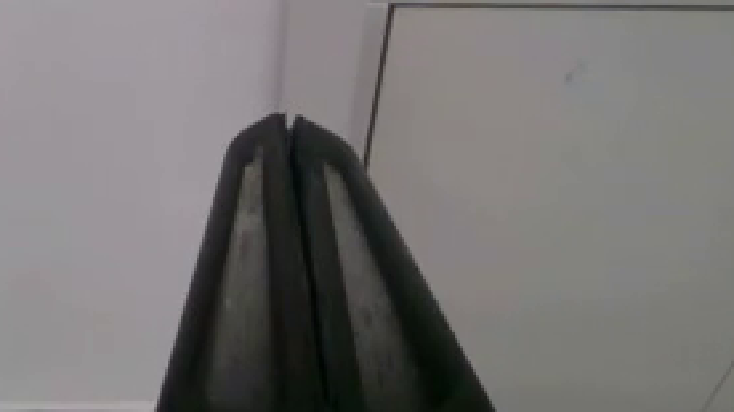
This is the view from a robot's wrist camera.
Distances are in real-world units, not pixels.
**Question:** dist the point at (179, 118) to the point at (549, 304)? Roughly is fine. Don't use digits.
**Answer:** two hundred ninety-nine millimetres

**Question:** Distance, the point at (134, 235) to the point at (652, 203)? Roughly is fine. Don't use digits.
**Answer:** four hundred ten millimetres

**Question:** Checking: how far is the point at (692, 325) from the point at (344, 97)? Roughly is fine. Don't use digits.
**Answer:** two hundred thirty-one millimetres

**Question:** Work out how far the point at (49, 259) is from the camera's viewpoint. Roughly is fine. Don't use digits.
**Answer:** six hundred seventy-one millimetres

